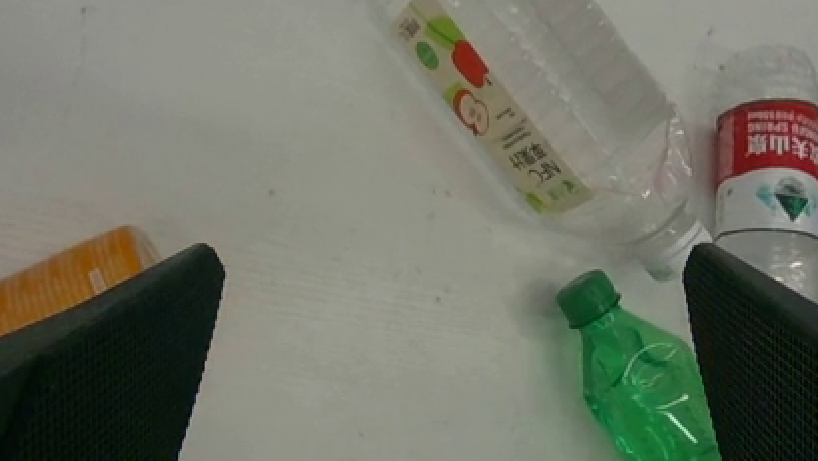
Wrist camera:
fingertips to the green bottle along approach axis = 10.0 cm
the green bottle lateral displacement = right 8.9 cm
